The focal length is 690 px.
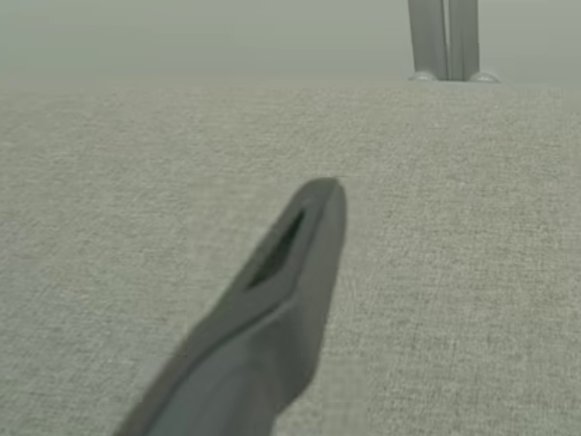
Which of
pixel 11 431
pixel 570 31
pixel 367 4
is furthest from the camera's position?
pixel 367 4

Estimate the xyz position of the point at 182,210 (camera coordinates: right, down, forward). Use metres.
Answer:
(-0.048, -0.004, 0.345)

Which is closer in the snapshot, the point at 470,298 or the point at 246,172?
the point at 470,298

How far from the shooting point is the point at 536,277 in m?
0.265

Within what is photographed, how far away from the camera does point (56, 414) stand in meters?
0.263

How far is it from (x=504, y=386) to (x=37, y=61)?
837 millimetres

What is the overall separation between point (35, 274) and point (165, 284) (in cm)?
6.0

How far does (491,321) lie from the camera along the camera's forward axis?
0.252 m

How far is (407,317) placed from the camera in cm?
26.2

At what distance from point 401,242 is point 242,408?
22.4cm

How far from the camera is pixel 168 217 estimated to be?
341mm

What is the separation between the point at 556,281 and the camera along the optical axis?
261mm

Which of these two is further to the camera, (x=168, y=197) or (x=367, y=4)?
(x=367, y=4)

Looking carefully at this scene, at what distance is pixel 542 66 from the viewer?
69.1cm

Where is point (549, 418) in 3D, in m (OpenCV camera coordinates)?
(0.082, 0.065, 0.217)

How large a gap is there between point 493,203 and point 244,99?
194 mm

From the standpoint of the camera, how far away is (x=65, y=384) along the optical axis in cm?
27.2

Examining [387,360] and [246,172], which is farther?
[246,172]

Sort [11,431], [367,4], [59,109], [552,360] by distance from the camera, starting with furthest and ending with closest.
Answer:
[367,4] → [59,109] → [11,431] → [552,360]

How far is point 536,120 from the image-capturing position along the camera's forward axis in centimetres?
37.2

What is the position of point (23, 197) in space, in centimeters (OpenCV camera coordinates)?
(-12.7, -1.2, 38.0)

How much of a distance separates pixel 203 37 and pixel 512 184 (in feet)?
1.903

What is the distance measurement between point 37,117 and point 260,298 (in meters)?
0.408
